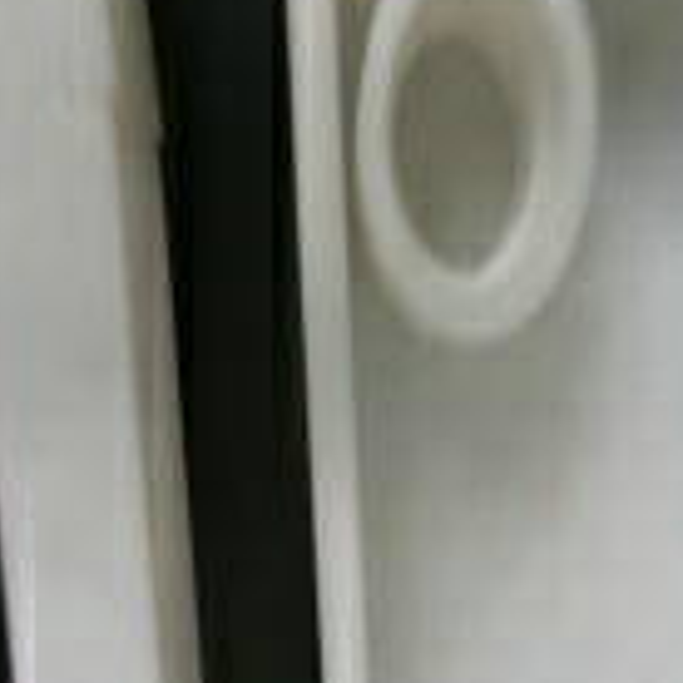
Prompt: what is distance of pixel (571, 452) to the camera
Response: 5.1 in from the camera.

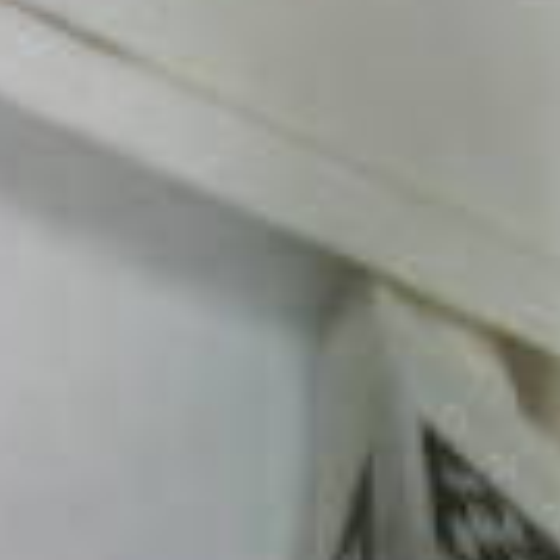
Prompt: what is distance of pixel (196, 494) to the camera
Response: 6.4 in from the camera.

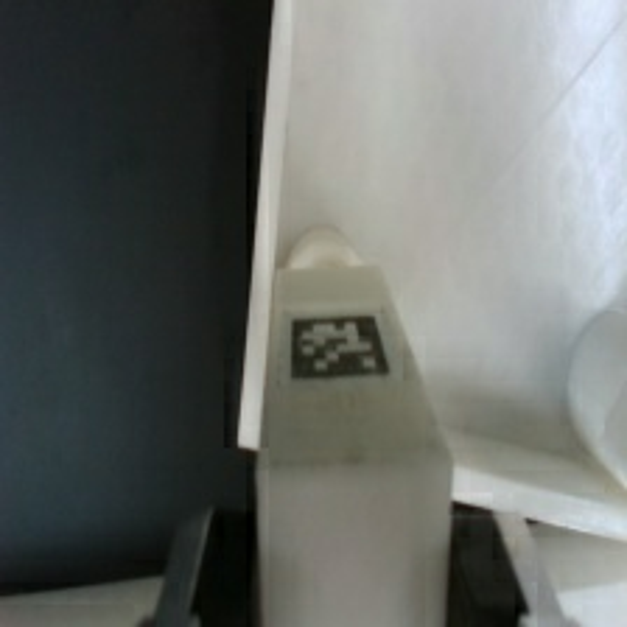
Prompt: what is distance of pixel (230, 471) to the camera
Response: 6.9 in from the camera.

